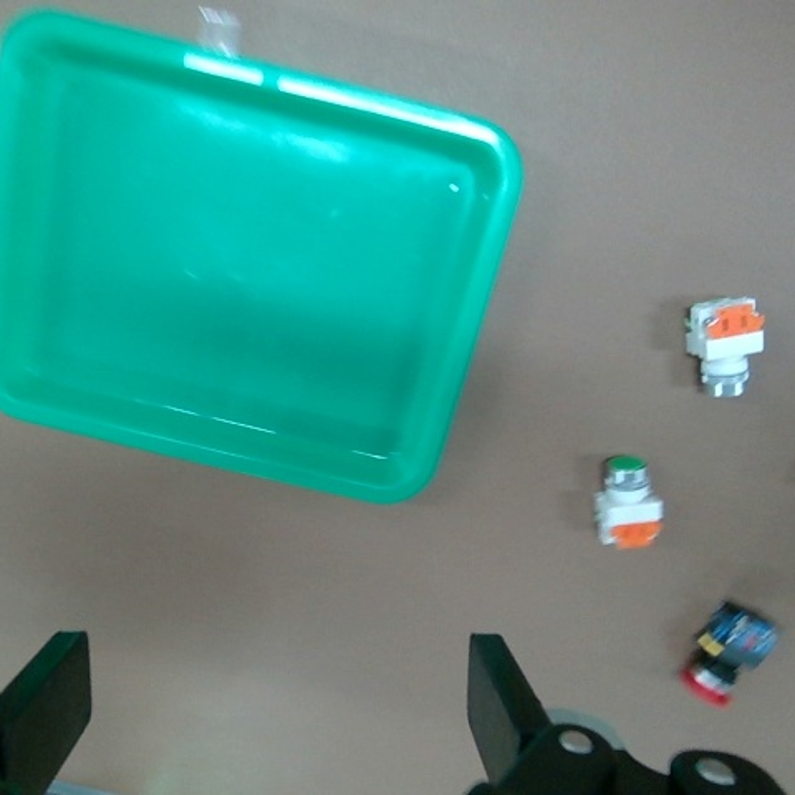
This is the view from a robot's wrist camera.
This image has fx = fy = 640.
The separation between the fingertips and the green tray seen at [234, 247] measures 328 millimeters.
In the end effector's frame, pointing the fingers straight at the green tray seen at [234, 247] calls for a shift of 50 millimeters left and 145 millimeters up.
